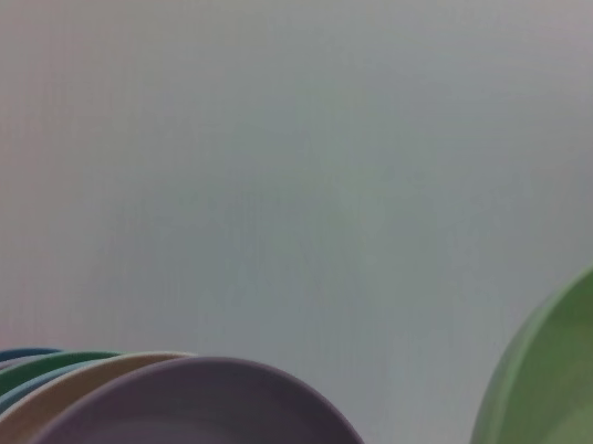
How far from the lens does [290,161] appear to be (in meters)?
0.436

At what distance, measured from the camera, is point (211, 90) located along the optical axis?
429 mm

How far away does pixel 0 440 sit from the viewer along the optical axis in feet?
0.721

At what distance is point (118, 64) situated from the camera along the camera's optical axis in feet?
1.355

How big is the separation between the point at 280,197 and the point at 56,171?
0.135 m

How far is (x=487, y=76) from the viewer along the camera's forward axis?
497 mm

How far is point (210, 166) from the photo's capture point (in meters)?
0.419

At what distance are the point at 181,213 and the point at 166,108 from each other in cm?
6.7

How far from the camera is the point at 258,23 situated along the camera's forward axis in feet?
1.455

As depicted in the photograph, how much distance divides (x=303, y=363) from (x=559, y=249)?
213 millimetres

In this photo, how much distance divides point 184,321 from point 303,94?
16.9 centimetres

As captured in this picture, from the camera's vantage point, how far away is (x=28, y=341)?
0.368m

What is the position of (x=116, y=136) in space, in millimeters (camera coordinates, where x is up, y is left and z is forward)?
(52, 108, 405)

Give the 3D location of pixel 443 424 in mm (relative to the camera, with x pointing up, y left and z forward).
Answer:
(-132, -95, 442)

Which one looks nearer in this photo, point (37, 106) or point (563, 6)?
point (37, 106)

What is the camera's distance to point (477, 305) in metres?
0.463

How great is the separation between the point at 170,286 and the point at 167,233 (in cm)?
3.2

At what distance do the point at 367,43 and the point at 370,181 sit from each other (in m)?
0.098

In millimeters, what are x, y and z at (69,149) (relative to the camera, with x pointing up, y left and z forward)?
(43, 133, 395)

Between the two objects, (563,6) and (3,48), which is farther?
(563,6)
